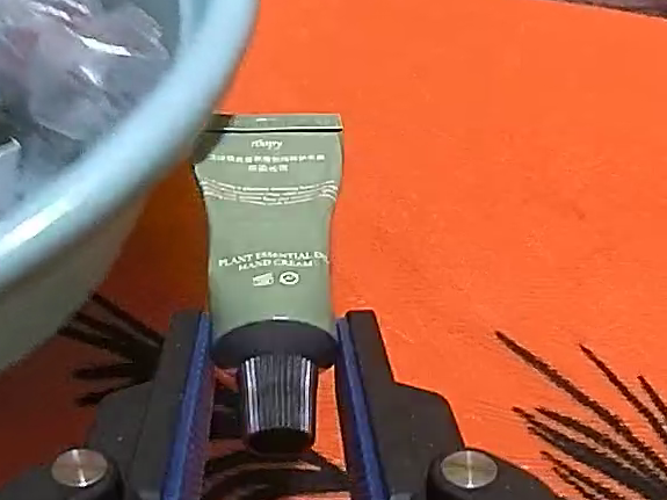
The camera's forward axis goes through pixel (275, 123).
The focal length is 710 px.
Where would the green hand cream tube be in the camera's coordinate system (x right, y down, z forward)? Give x, y, z in millimetres.
[0, 6, 146]
